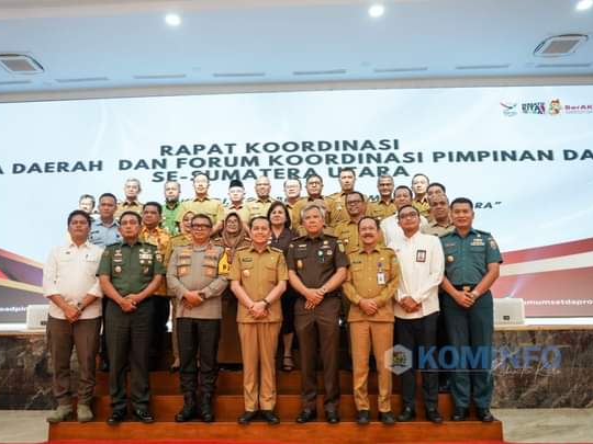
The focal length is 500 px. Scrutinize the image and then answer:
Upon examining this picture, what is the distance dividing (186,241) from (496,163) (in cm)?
426

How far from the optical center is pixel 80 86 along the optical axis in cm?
663

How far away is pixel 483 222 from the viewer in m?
6.18

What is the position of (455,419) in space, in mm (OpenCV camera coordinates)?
(1020, 1274, 3262)

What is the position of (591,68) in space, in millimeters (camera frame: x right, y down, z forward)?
(3747, -1956, 6500)

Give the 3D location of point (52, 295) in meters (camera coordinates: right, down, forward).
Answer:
(-1.70, 0.51, 3.42)

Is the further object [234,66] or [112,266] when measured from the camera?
[234,66]

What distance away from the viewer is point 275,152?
254 inches

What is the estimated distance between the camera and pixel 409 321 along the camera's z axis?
132 inches

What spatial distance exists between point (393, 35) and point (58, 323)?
4.59m

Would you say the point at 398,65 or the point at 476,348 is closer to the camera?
the point at 476,348

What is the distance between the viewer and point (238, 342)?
3849 millimetres

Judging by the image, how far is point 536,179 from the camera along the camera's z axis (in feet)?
20.6

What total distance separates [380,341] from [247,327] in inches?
34.7

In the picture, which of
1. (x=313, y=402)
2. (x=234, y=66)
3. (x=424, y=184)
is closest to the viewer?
(x=313, y=402)

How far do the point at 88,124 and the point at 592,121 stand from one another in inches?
256

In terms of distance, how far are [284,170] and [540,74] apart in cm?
354

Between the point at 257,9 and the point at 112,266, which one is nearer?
the point at 112,266

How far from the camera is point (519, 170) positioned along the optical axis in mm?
6307

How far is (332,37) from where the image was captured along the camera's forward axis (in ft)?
18.9

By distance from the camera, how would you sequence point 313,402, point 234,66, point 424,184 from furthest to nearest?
point 234,66, point 424,184, point 313,402

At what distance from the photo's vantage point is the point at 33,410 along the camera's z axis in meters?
4.61

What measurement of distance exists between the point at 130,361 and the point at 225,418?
2.52ft
